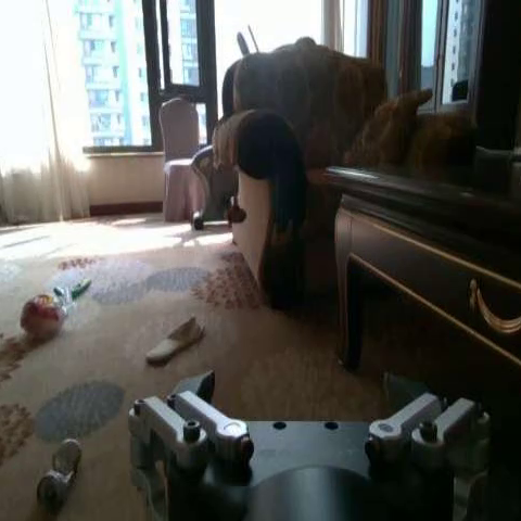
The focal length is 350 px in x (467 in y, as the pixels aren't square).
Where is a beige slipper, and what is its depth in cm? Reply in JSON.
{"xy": [190, 331], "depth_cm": 137.2}
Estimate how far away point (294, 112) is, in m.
2.022
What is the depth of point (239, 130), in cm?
143.1
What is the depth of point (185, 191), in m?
3.394
